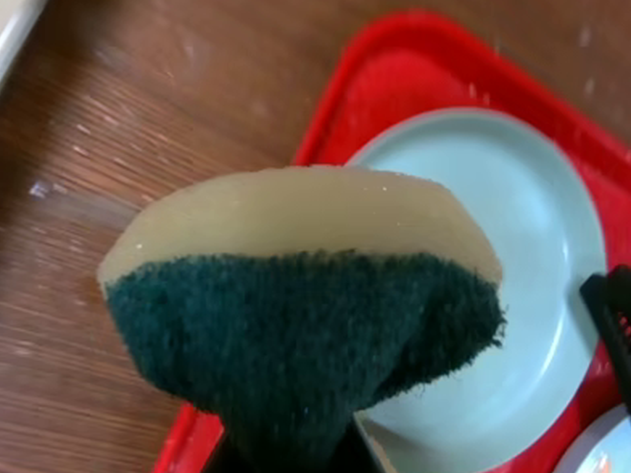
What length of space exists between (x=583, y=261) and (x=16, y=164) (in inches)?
11.51

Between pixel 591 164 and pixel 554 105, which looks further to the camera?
pixel 591 164

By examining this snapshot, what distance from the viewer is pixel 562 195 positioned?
289 millimetres

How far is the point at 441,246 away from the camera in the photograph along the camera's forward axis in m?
0.067

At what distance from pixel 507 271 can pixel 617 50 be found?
151 mm

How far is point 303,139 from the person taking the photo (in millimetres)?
247

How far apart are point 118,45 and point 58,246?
8.8 centimetres

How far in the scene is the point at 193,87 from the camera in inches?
9.00

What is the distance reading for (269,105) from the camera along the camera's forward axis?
0.792 ft

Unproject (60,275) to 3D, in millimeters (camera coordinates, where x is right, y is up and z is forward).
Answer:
(-107, -17, 214)

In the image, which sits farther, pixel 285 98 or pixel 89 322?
pixel 285 98

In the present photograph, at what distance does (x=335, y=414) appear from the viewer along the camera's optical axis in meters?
0.066

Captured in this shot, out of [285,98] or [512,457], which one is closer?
[285,98]

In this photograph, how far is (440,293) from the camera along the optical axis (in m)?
0.066

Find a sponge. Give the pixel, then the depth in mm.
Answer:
(305, 314), 62 mm

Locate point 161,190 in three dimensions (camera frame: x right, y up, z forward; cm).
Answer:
(-6.7, 2.0, 22.6)

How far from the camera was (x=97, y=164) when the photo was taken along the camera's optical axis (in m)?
0.216
